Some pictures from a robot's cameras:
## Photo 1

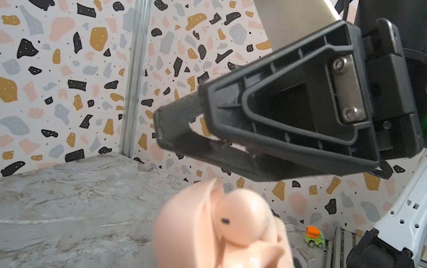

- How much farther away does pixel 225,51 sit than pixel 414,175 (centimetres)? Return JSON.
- {"answer_cm": 43.1}
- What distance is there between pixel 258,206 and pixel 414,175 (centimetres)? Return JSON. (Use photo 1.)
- {"answer_cm": 40.9}
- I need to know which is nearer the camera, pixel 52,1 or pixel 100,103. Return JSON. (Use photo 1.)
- {"answer": "pixel 52,1"}
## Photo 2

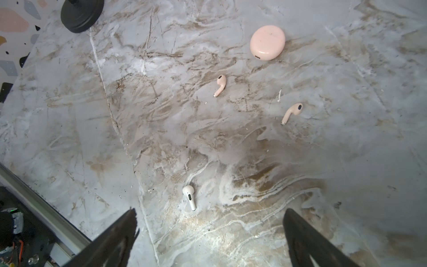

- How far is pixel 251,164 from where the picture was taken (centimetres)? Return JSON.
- {"answer_cm": 20.9}
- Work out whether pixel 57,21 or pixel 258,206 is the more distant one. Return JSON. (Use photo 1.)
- {"answer": "pixel 57,21"}
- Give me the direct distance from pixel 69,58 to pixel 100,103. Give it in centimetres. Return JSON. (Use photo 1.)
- {"answer_cm": 15.0}
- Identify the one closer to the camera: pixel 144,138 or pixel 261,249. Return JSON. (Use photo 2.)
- {"answer": "pixel 261,249"}
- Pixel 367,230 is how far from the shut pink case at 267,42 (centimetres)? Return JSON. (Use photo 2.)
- {"answer_cm": 24.8}
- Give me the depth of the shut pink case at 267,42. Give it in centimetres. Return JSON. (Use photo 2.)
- {"answer_cm": 21.7}
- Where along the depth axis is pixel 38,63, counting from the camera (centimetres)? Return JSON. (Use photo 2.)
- {"answer_cm": 37.5}
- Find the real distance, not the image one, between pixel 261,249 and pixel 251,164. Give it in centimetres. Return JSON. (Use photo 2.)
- {"answer_cm": 9.8}
